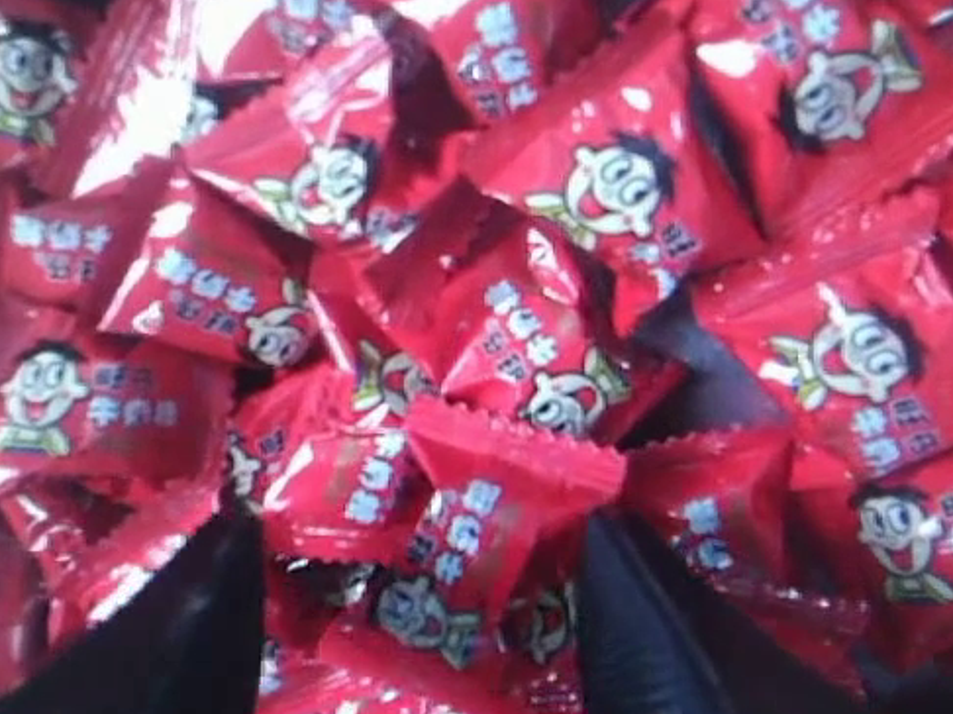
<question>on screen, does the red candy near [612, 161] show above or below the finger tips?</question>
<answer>The red candy near [612, 161] appears above the finger tips in the shot.</answer>
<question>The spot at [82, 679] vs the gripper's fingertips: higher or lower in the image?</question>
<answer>In the image, the spot at [82, 679] appears lower than the gripper's fingertips.</answer>
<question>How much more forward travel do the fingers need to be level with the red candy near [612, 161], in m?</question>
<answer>About 0.011 m along the axis.</answer>
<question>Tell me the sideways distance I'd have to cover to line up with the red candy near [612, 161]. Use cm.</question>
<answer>For the red candy near [612, 161]: 2.2 cm right.</answer>
